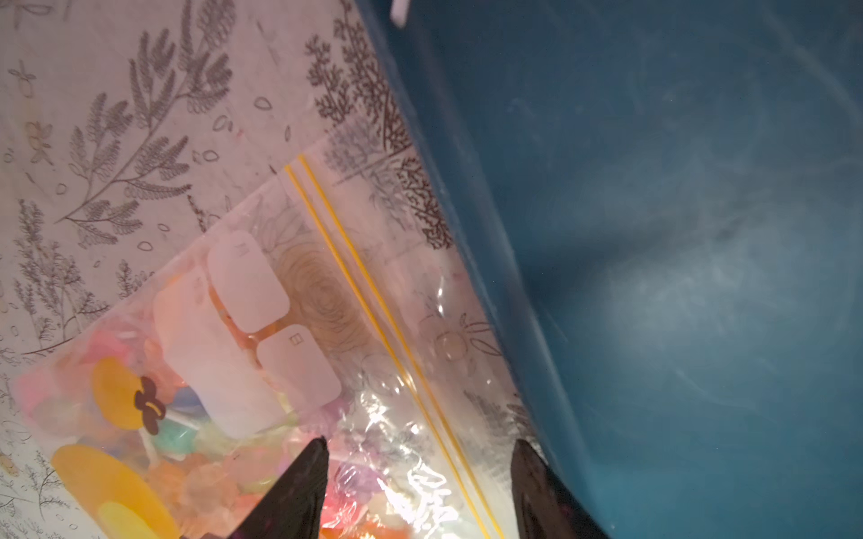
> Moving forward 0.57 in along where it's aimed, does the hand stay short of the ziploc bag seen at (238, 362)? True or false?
True.
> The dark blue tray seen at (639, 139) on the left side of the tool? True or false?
False.
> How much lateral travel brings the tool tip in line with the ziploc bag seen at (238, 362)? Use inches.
The left-right offset of the ziploc bag seen at (238, 362) with respect to the end effector is 2.7 in to the left.
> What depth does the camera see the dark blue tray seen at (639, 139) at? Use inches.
In camera coordinates, the dark blue tray seen at (639, 139) has a depth of 2.5 in.
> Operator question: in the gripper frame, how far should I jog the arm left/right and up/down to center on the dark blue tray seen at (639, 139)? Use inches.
The in-plane displacement from the gripper axis to the dark blue tray seen at (639, 139) amounts to 1.8 in to the right and 3.3 in up.
